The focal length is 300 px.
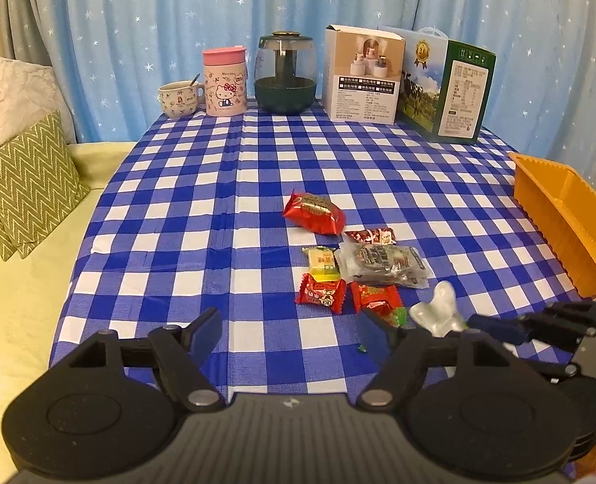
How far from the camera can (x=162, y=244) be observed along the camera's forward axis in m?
0.281

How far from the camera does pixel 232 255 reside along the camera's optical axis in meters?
0.276

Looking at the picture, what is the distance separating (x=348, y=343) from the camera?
0.218m

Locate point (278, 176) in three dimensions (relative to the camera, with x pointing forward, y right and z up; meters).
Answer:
(0.371, -0.024, 0.083)

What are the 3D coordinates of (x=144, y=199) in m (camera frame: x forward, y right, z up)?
(0.333, -0.191, 0.054)

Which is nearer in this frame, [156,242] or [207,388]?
[207,388]

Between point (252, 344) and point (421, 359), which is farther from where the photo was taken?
point (252, 344)

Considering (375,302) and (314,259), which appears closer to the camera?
(375,302)

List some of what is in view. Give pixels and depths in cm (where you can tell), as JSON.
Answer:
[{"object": "orange basket", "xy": [564, 219]}, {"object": "blue checked tablecloth", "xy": [204, 212], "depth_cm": 31.9}, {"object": "patterned mug", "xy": [177, 98], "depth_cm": 50.0}, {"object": "dark green glass pot", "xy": [284, 75]}, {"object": "silvery wrapper", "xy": [437, 310], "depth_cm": 20.1}, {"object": "pink Hello Kitty cup", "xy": [224, 85], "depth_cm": 49.7}]

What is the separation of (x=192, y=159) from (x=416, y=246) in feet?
1.053

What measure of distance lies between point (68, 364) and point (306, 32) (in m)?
0.867

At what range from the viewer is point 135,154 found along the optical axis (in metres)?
0.417

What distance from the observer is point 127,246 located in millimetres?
276

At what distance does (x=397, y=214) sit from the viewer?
33.3cm

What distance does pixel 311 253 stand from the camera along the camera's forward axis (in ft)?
0.882

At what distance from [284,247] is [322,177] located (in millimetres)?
131

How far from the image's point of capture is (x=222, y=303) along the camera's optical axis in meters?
0.238

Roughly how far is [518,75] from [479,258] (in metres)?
0.772
